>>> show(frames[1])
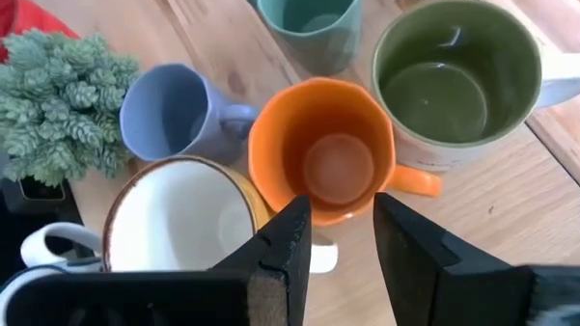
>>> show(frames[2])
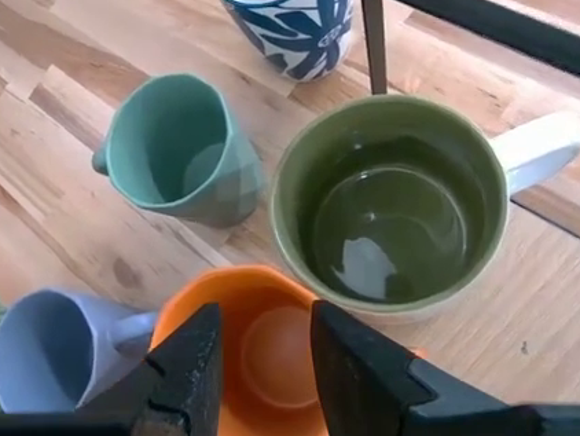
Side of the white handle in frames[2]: right.
